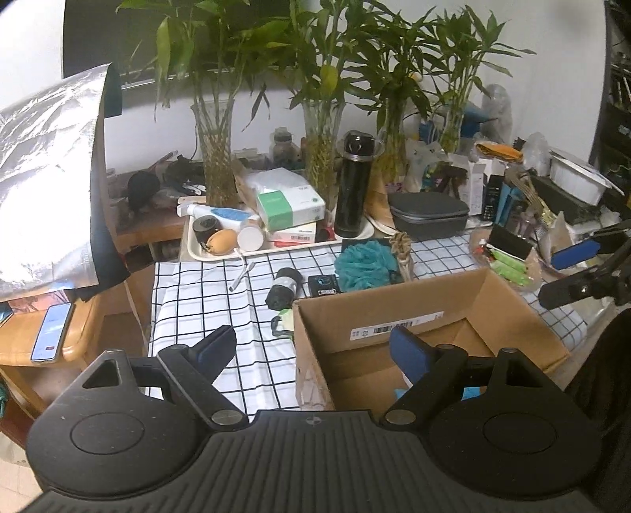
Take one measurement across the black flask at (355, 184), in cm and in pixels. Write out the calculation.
Physical size ≈ 6.1 cm
Edge pixels: (339, 183), (367, 186)
Size in pixels = √((367 − 339)² + (186 − 183)²) = 28 px
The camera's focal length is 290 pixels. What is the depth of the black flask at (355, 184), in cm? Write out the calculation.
Distance = focal length × physical size ÷ size in pixels = 290 × 6.1 ÷ 28 = 63.2 cm
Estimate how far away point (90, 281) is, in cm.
47.2
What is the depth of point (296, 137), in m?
1.13
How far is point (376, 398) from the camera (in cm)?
35.6
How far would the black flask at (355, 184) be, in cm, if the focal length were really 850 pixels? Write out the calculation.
Distance = focal length × physical size ÷ size in pixels = 850 × 6.1 ÷ 28 = 185.2 cm
